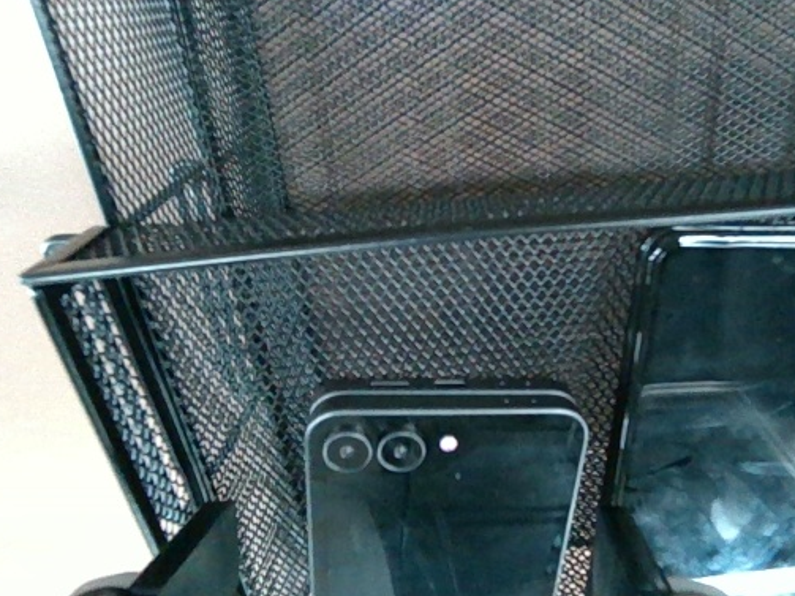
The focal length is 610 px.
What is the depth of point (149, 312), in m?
0.151
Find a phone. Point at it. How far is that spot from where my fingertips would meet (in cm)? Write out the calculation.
Where the fingertips would meet: at (421, 520), depth: about 16.4 cm
Phone: at (443, 484), depth: about 16.1 cm
Forward = object depth - fingertip depth = 16.1 - 16.4 = -0.3 cm
Right of the fingertips: about 0.6 cm
Down from the fingertips: about -1.1 cm
Straight-line distance = sqrt(forward^2 + right^2 + down^2) = sqrt((-0.3)^2 + 0.6^2 + (-1.1)^2) = 1.3 cm
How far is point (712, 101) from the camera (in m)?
0.255
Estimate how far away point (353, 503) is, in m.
0.162
